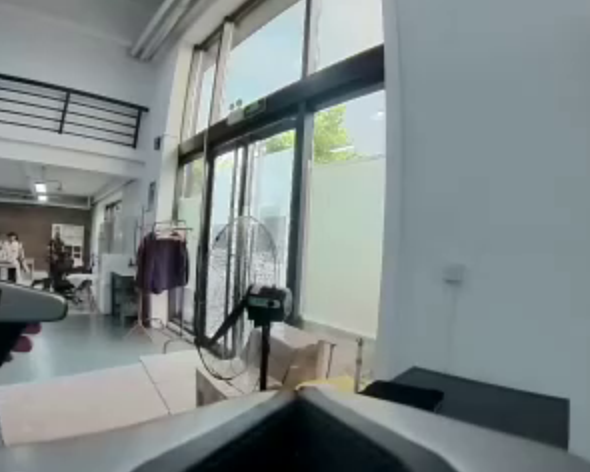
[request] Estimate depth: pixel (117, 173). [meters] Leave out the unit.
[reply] 4.58
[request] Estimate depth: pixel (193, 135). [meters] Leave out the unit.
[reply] 4.18
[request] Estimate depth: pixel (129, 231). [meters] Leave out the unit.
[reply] 4.72
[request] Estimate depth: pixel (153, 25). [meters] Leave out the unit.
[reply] 4.10
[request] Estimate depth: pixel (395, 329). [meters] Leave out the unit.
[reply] 1.45
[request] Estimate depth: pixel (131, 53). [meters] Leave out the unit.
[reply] 4.67
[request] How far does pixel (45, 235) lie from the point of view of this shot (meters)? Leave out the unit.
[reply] 4.71
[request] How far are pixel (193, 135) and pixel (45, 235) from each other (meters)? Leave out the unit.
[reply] 3.54
